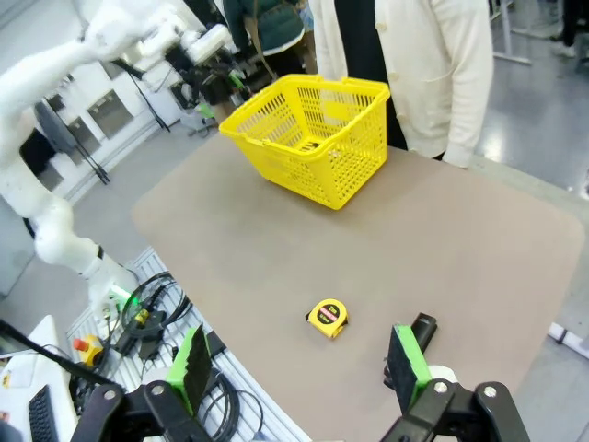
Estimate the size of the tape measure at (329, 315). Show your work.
Physical size: about 5.7 cm
Edges: (319, 329), (340, 302)
Apparent size = sqrt((340 - 319)^2 + (329 - 302)^2) = 34 px
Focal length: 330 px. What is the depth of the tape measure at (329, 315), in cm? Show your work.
Depth = focal length * physical size / apparent size = 330 * 5.7 / 34 = 55.3 cm
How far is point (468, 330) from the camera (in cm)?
45.0
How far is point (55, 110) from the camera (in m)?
3.193
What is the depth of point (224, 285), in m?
0.696
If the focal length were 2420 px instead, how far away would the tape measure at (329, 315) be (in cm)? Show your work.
Depth = focal length * physical size / apparent size = 2420 * 5.7 / 34 = 405.7 cm
